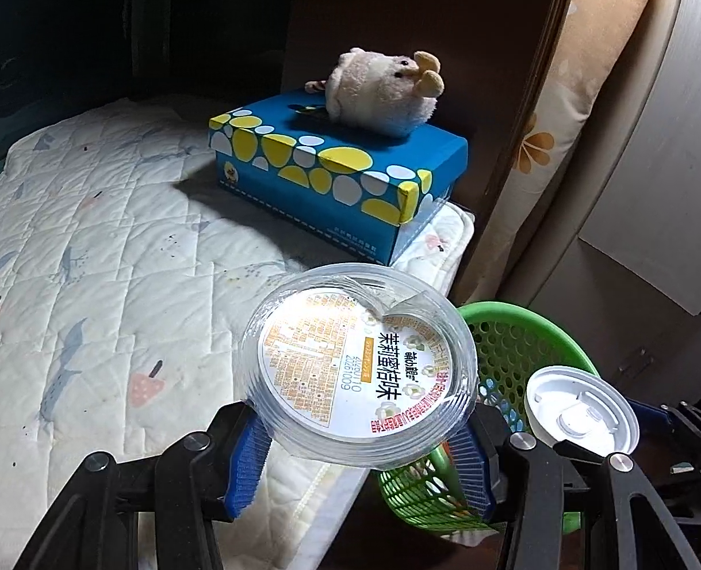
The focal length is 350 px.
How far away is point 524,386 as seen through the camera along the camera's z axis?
438 mm

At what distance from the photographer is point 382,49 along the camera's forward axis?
0.331 meters

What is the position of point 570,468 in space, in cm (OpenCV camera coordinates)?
(5.5, 4.6, 6.7)

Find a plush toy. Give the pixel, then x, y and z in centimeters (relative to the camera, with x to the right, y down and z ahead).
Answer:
(386, 90), at (2.9, -15.8, 25.7)

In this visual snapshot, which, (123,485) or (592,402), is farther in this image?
(592,402)

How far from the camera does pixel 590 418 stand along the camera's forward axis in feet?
0.636

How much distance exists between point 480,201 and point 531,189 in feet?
1.093

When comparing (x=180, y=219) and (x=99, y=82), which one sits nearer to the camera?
(x=180, y=219)

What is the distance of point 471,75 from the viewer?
0.310 metres

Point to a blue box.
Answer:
(346,176)

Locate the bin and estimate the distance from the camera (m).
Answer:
(518, 349), 0.420 m

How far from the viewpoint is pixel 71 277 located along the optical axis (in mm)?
255

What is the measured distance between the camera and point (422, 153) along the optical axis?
29.0 centimetres

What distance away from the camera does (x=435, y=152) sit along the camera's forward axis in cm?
29.7

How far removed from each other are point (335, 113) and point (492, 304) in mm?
268

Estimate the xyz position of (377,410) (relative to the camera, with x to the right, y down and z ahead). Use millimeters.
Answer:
(7, 33, 90)

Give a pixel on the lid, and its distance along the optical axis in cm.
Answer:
[582,412], 19.8 cm

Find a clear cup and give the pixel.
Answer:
[357,366]

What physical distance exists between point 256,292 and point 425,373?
0.661ft

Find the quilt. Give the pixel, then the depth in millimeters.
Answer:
(70, 251), 277 millimeters

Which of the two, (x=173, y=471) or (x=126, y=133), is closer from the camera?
(x=173, y=471)

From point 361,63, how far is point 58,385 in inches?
13.94

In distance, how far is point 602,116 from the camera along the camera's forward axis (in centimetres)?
52.4
